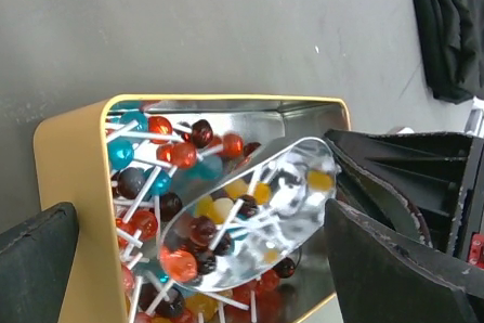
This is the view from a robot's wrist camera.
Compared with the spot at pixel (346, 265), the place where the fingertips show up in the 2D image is higher.
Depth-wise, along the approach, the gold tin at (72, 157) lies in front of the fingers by 13 mm.
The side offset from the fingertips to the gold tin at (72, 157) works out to 45 mm left.
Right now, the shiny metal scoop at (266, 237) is 71 mm from the gripper tips.
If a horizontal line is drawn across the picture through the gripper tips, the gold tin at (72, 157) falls above it.
